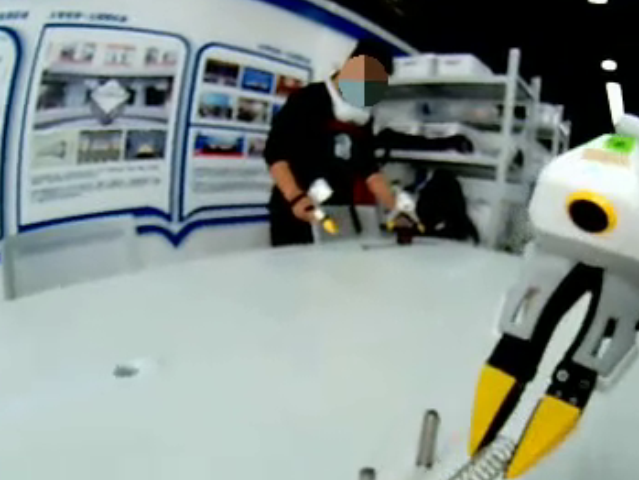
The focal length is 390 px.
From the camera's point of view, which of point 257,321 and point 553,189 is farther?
point 257,321

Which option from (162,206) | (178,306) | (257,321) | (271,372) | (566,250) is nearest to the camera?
(566,250)

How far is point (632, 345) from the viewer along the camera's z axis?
0.461ft

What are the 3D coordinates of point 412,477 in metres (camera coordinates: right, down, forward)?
(0.073, 0.202, 0.281)

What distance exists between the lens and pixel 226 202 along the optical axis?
250.5 centimetres

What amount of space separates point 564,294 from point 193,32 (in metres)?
2.492

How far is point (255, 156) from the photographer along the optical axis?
2.611 m

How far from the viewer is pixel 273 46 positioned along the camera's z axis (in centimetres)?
250.6

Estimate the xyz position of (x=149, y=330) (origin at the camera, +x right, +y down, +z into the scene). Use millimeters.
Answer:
(-296, 135, 605)

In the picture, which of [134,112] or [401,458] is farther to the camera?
[134,112]

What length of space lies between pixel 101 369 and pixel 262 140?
232.9 centimetres

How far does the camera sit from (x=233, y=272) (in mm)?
1011

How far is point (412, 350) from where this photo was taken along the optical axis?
1.805 feet

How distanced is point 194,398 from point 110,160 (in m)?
1.924

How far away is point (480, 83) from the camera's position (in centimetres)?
225.4

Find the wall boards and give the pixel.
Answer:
(30, 74)

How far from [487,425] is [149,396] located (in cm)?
38.9

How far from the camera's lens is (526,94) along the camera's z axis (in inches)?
92.60
